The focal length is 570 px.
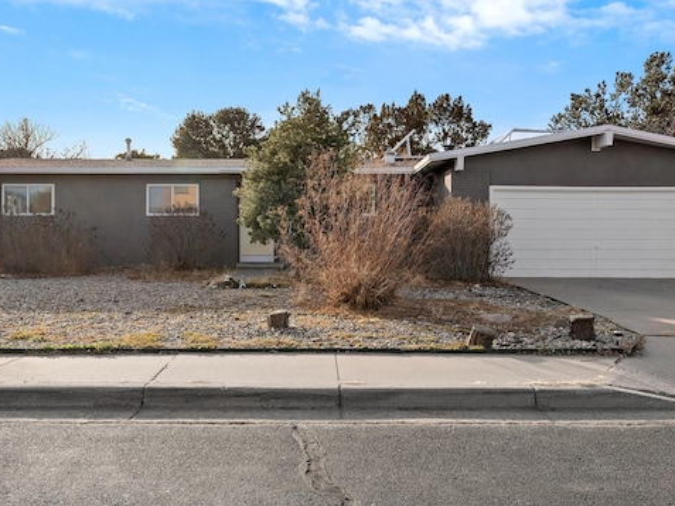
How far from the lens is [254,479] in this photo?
3606mm

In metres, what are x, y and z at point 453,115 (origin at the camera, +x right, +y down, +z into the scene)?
(6.61, -7.88, 32.37)

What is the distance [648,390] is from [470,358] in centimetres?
174

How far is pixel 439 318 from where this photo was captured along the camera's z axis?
27.8 feet

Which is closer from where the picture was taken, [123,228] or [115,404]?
[115,404]

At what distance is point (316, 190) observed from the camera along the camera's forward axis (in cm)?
1073

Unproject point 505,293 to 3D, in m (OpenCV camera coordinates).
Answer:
(3.40, 0.81, 11.55)

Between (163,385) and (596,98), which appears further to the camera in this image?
(596,98)

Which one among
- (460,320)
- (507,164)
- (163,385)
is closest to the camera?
(163,385)

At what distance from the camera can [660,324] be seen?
27.6ft

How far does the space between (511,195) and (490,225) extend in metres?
2.87

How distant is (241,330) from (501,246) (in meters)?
7.52

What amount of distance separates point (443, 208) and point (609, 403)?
7.50 meters

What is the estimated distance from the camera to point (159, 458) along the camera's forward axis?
3918 millimetres

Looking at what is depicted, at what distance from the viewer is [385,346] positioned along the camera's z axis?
6.69m

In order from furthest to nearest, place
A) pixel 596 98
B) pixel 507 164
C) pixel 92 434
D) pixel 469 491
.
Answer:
1. pixel 596 98
2. pixel 507 164
3. pixel 92 434
4. pixel 469 491

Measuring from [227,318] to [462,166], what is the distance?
825cm

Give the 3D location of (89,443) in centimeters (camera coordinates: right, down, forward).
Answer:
(-185, 142, 419)

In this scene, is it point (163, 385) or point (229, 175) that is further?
point (229, 175)

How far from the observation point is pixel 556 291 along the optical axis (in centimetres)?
1203

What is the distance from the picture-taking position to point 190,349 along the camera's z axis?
6510mm

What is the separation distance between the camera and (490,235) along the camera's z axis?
40.4ft

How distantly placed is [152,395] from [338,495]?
2403 mm
